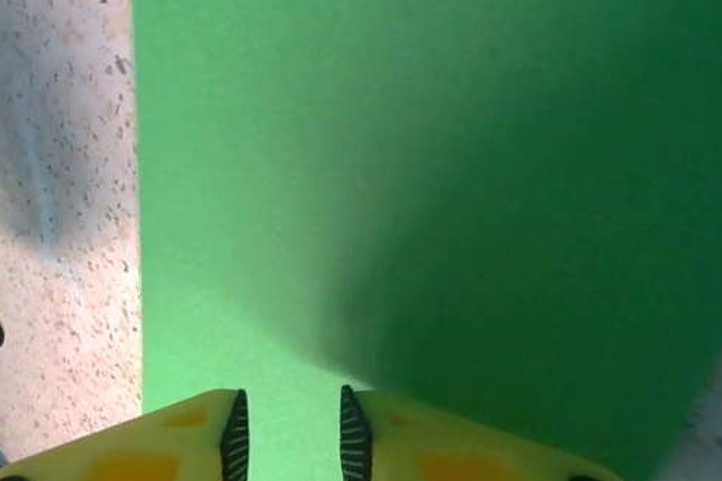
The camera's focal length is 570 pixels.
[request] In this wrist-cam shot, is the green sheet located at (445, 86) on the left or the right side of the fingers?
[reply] right
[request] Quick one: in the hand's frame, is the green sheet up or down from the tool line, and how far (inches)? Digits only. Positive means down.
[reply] -2.0
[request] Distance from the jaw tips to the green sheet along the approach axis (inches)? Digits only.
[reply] 0.4
